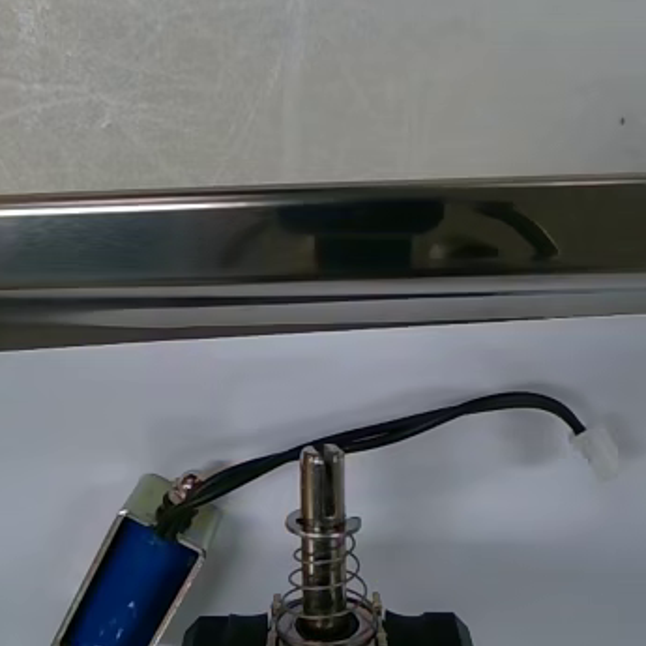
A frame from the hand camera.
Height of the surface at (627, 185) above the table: 30 mm.
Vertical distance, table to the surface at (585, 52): 0 mm.
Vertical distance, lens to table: 119 mm.
